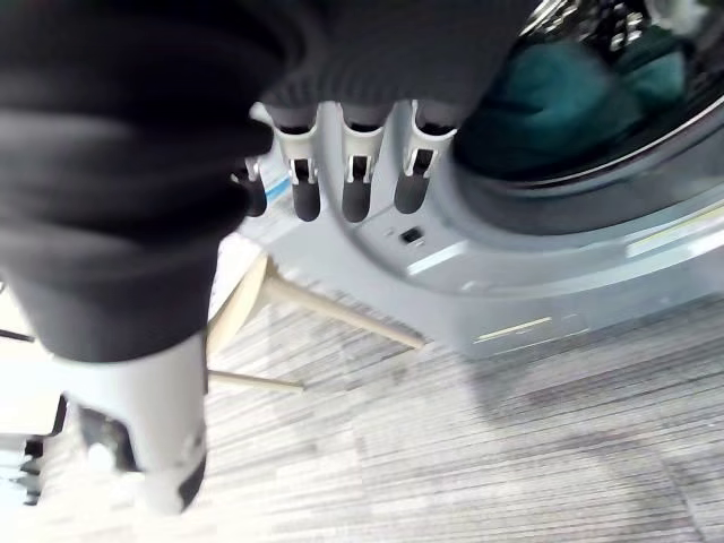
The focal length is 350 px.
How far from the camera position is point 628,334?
0.47 meters

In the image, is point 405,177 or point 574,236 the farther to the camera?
point 574,236

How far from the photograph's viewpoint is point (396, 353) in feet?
2.21

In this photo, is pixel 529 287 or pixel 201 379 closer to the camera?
pixel 201 379

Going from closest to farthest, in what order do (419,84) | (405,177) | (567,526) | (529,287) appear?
(419,84) → (405,177) → (529,287) → (567,526)

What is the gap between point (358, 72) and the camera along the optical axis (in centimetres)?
6.9

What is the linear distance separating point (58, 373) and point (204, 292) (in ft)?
0.09

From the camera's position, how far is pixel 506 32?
0.219 feet

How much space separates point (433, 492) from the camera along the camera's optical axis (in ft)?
1.86

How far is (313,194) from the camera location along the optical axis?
0.524 ft

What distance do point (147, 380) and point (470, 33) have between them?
8.6cm

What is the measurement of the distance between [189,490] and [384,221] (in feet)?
0.69

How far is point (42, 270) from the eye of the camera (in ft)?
0.15

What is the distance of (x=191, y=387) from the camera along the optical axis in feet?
0.24

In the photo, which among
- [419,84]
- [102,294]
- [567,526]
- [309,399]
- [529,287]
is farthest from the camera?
[309,399]

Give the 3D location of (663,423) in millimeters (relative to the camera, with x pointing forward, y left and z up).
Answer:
(429, -375, -159)

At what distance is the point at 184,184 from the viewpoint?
0.173 feet

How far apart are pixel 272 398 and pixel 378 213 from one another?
0.71 m

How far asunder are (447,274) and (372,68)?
26.7cm

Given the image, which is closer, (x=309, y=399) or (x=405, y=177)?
(x=405, y=177)

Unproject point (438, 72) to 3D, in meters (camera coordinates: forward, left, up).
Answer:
(0.074, -0.018, 0.046)

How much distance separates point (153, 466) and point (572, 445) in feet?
1.79

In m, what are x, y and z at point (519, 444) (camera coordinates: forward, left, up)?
(0.510, -0.238, -0.218)
